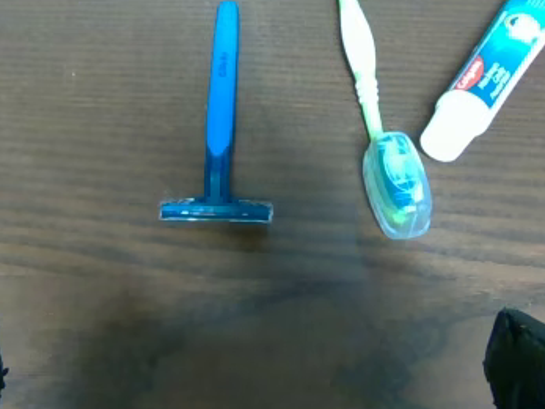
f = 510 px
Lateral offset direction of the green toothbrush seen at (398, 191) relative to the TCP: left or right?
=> Right
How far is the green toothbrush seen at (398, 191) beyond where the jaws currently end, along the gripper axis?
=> Approx. 89 mm
